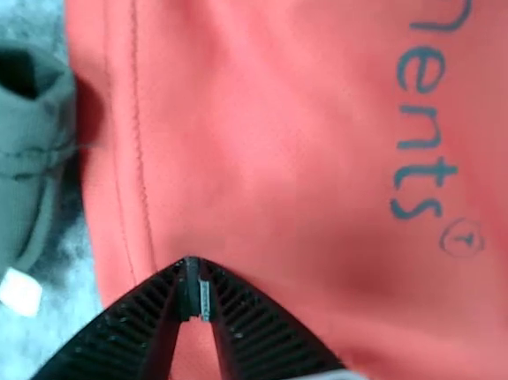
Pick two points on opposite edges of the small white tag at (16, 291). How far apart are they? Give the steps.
Actual size: about 1.3 cm
Endpoints: (0, 283), (40, 303)
Apparent size = sqrt((40 - 0)^2 + (303 - 283)^2) = 45 px
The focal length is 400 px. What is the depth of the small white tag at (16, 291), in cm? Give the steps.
Depth = focal length * actual size / apparent size = 400 * 1.3 / 45 = 11.6 cm
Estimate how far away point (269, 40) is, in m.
0.101
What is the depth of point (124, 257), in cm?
11.9
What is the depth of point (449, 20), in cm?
9.9
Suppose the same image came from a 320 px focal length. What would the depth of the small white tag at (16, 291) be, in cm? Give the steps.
Depth = focal length * actual size / apparent size = 320 * 1.3 / 45 = 9.2 cm
